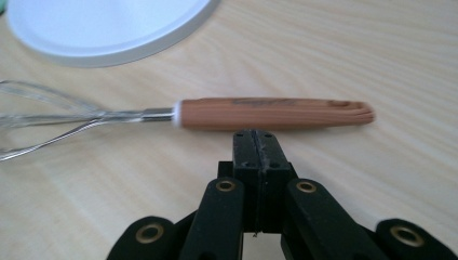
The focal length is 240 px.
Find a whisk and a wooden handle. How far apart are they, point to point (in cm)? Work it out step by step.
Whisk: pixel (232, 114), depth ≈ 14.1 cm
Wooden handle: pixel (207, 114), depth ≈ 14.1 cm
Gap across the image ≈ 1.5 cm
Depth gap = 14.1 − 14.1 = 0.0 cm
Distance = √(gap across the image² + depth gap²) = √(1.5² + 0.0²) = 1.5 cm
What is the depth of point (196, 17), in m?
0.200
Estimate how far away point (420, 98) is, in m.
0.159
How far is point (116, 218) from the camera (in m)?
0.137
